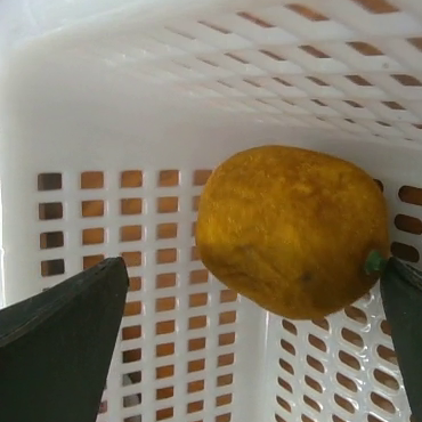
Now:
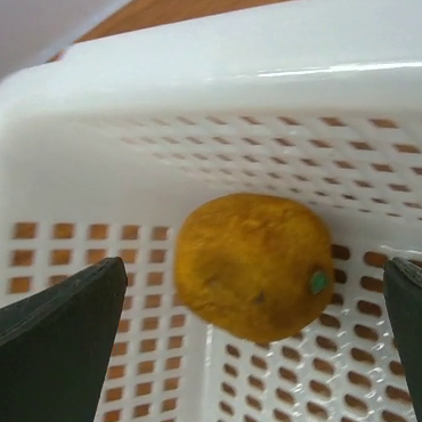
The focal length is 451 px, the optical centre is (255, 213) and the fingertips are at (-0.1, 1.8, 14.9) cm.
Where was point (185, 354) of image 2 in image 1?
[237, 329]
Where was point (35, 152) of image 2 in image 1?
[41, 93]
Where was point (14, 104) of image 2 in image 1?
[1, 35]
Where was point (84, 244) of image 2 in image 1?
[117, 193]
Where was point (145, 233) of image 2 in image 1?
[184, 178]
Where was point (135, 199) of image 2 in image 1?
[166, 139]
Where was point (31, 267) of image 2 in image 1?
[63, 221]
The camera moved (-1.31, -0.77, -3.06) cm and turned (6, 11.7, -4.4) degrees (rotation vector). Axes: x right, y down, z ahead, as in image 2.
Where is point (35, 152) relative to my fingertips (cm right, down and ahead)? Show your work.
Same point in image 1: (41, 93)
Lens distortion: small
Without the rotation = (41, 93) rotated by (-6, -11.7, 4.4) degrees = (-68, 109)
Disparity in x = -68 − 35 = -103 px
Pixels from centre = -68 − 255 = -323 px
Depth = (focal length × move right − pixels from centre × move ahead) ÷ disparity = (451 × (-1.31) − (-323) × (-3.06)) ÷ (-103) = (-590.81 − 988.38) ÷ (-103) = -1579.19 ÷ (-103) = 15.3 cm
Right of the camera = (x − centre x) × depth ÷ focal length = (35 − 255) × 15.3 ÷ 451 = -7.5 cm
Down from the camera = (y − centre y) × depth ÷ focal length = (152 − 213) × 15.3 ÷ 451 = -2.1 cm
From the fingertips = (right, down, depth) − fingertips = (-7.5, -2.1, 15.3) − (-0.1, 1.8, 14.9) = (-7.4, -3.9, 0.4) cm
Between the fingers? no
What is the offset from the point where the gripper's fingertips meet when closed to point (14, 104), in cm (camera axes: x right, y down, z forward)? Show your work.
Same point in image 1: (1, 35)
Lens distortion: small
Without the rotation = (1, 35) rotated by (-6, -11.7, 4.4) degrees = (-108, 42)
Disparity in x = -108 − 14 = -122 px
Pixels from centre = -108 − 255 = -363 px
Depth = (focal length × move right − pixels from centre × move ahead) ÷ disparity = (451 × (-1.31) − (-363) × (-3.06)) ÷ (-122) = (-590.81 − 1110.78) ÷ (-122) = -1701.59 ÷ (-122) = 13.9 cm
Right of the camera = (x − centre x) × depth ÷ focal length = (14 − 255) × 13.9 ÷ 451 = -7.4 cm
Down from the camera = (y − centre y) × depth ÷ focal length = (104 − 213) × 13.9 ÷ 451 = -3.4 cm
From the fingertips = (right, down, depth) − fingertips = (-7.4, -3.4, 13.9) − (-0.1, 1.8, 14.9) = (-7.3, -5.2, -1.0) cm
Between the fingers? no
